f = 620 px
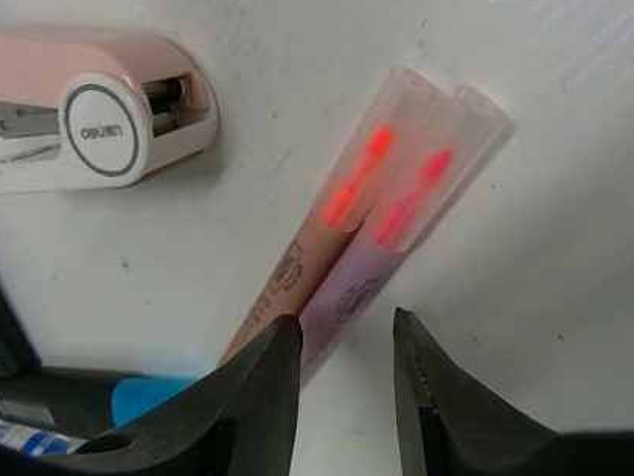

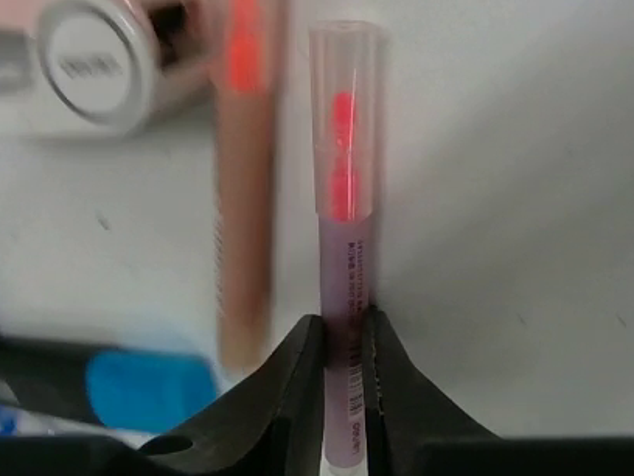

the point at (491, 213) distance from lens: 12.6 centimetres
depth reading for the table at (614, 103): 10.7 centimetres
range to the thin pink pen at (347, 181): 13.0 centimetres
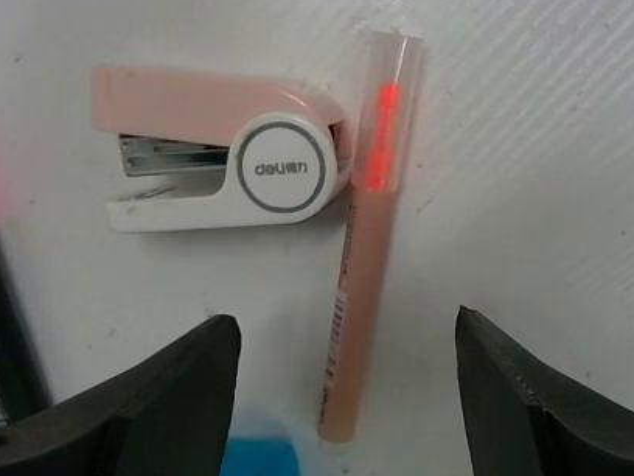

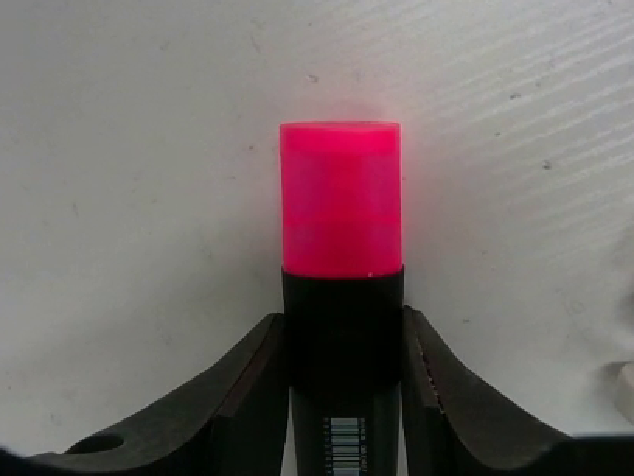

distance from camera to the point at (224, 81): 14.4 centimetres
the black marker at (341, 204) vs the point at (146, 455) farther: The black marker at (341, 204)
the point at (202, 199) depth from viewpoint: 15.2 centimetres
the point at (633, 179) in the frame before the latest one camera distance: 14.7 centimetres
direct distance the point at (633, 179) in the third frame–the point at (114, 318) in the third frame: 15.5 centimetres
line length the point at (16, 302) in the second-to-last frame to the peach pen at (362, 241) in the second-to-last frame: 11.6 centimetres
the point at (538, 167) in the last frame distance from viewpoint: 13.7 centimetres
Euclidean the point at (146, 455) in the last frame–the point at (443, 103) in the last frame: 9.9 centimetres
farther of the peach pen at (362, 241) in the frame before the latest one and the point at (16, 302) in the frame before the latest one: The point at (16, 302) in the frame before the latest one
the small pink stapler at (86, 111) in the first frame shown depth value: 14.1 centimetres
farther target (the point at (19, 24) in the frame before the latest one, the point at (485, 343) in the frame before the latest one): The point at (19, 24) in the frame before the latest one
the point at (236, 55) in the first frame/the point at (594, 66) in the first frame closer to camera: The point at (594, 66) in the first frame
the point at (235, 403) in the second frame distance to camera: 9.1 centimetres
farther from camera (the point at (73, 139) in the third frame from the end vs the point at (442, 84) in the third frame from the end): The point at (73, 139) in the third frame from the end
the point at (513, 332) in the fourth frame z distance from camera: 14.8 centimetres
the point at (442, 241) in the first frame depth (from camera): 14.4 centimetres
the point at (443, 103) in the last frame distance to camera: 13.7 centimetres
